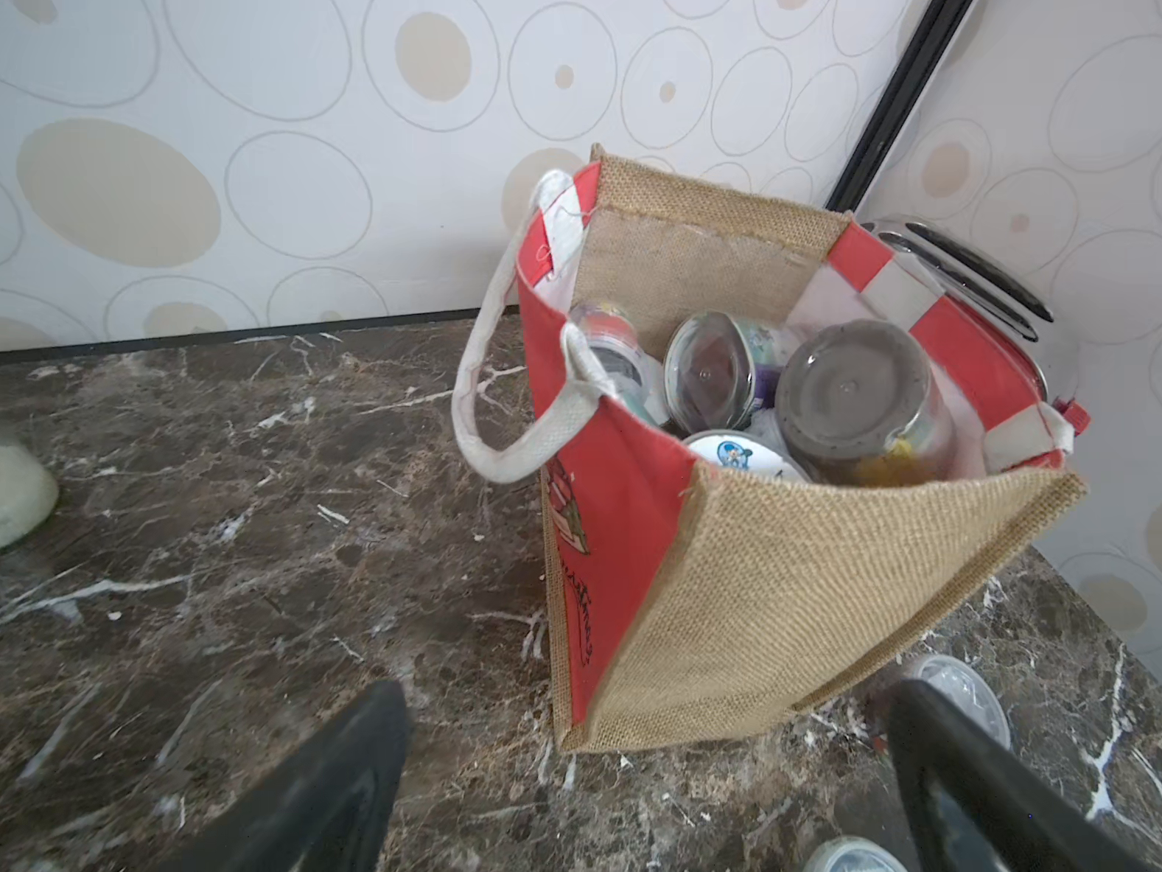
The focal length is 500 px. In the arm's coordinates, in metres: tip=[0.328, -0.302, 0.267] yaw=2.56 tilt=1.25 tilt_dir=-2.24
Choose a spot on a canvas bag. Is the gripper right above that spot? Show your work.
Canvas bag: pixel (734, 590)
Spot straight below the gripper: (527, 859)
Gap right in the picture ≈ 0.054 m
Gap up in the picture ≈ 0.063 m
Picture right, in the arm's axes = (cos(yaw), sin(yaw)) = (cos(2.56), sin(2.56)) = (-0.836, 0.549)
Picture up, in the arm's axes = (-sin(yaw), cos(yaw)) = (-0.549, -0.836)
Move = gap right × picture right + gap up × picture up = 0.054 × (-0.836, 0.549) + 0.063 × (-0.549, -0.836) = (-0.080, -0.023) m
Target = tip + move = (0.328, -0.302) + (-0.080, -0.023) = (0.248, -0.325) m
Length of the move = √((-0.080)² + (-0.023)²) = 0.083 m
Lined up (within 0.02 m)? 0.083 ≥ 0.02, so no
